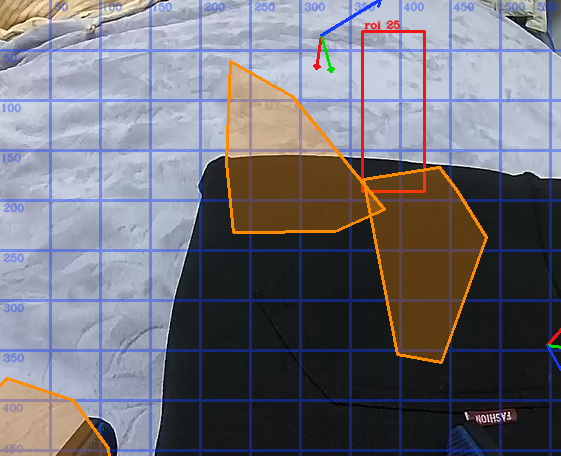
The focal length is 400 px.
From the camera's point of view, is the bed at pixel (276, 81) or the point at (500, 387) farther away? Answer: the bed at pixel (276, 81)
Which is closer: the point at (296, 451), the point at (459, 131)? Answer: the point at (296, 451)
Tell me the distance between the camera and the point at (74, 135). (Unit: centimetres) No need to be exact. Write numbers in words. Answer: thirty-three centimetres
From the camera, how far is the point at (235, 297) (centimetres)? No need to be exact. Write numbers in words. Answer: fifteen centimetres
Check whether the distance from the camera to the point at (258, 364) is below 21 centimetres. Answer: yes
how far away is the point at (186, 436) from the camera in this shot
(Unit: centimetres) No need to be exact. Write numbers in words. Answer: eleven centimetres
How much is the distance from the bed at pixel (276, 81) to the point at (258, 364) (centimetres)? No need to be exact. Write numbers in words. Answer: thirty-one centimetres
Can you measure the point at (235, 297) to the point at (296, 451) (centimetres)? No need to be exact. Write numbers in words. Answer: six centimetres
